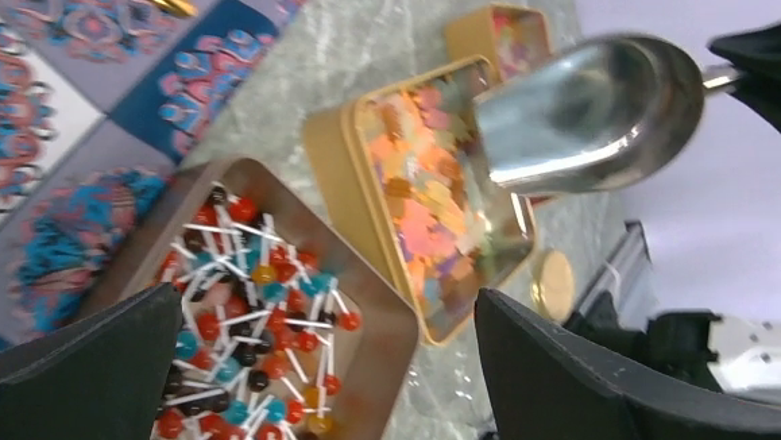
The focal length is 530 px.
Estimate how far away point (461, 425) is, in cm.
48.1
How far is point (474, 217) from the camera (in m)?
0.490
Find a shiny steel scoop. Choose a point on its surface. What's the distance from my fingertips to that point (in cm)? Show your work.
Where the fingertips would meet: pixel (326, 298), depth ≈ 14.9 cm
Shiny steel scoop: pixel (602, 116), depth ≈ 37.4 cm
Ahead = object depth - fingertip depth = 37.4 - 14.9 = 22.5 cm
Right of the fingertips ≈ 18.8 cm
Down from the fingertips ≈ -10.2 cm
Distance = √(ahead² + right² + down²) = √(22.5² + 18.8² + (-10.2)²) = 31.0 cm
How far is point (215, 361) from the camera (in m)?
0.302
